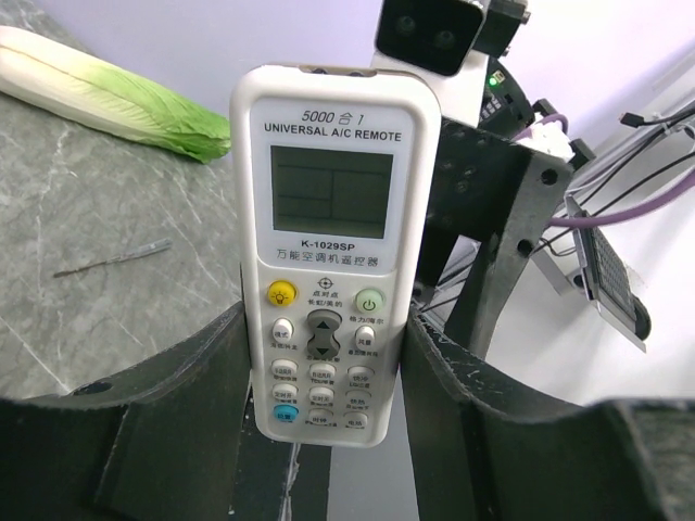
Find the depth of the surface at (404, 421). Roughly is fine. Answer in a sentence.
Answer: The surface at (404, 421) appears at a camera distance of 62 centimetres.
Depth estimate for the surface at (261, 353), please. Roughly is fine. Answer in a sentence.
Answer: The surface at (261, 353) appears at a camera distance of 13 centimetres.
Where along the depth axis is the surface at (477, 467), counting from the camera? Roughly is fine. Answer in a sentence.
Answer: The surface at (477, 467) lies at roughly 6 centimetres from the camera.
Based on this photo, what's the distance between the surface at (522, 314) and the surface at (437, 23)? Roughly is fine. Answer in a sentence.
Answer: Measured in 3D, the distance from the surface at (522, 314) to the surface at (437, 23) is 100 centimetres.
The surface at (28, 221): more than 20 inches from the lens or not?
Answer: nope
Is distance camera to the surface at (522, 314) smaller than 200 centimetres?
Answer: yep
